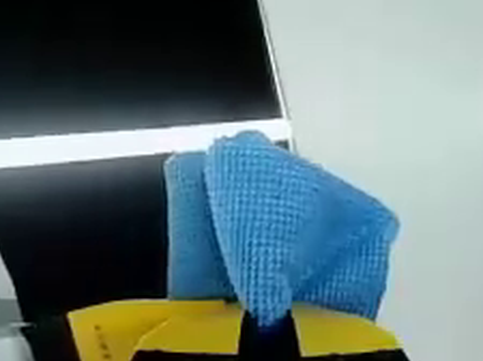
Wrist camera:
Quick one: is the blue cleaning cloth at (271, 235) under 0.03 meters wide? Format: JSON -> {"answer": false}
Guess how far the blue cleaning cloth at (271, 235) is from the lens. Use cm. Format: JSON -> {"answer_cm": 11.7}
